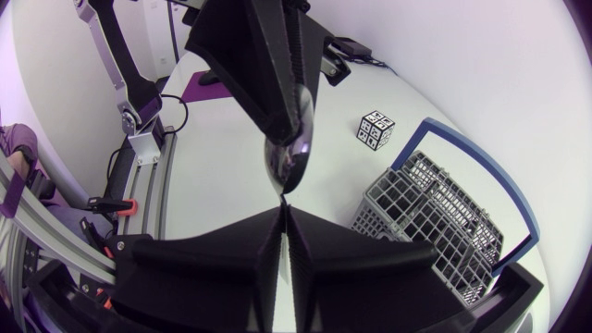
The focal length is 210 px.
pixel x=415, y=217 z-depth (millimeters):
206
pixel x=240, y=205 depth (from camera) (millimeters):
348
the small black-and-white patterned cube near x=376, y=129 range from camera (millimeters):
428
depth order pixel x=415, y=62 vs pixel x=361, y=224 - farther:
pixel x=415, y=62
